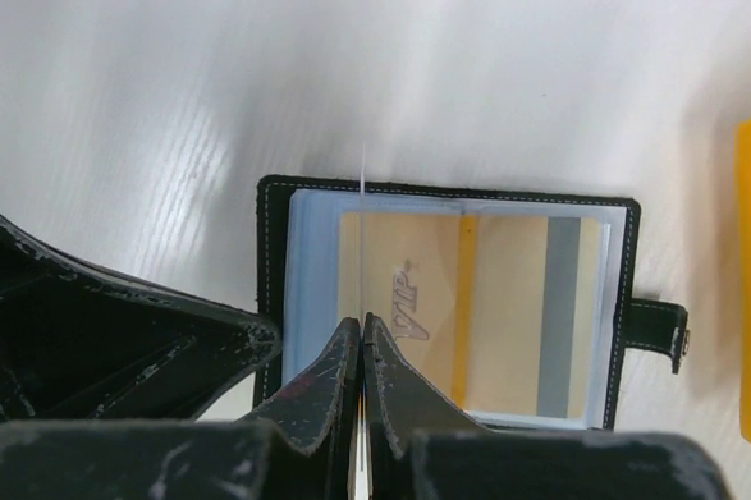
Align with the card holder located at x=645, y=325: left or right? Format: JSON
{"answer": "right"}
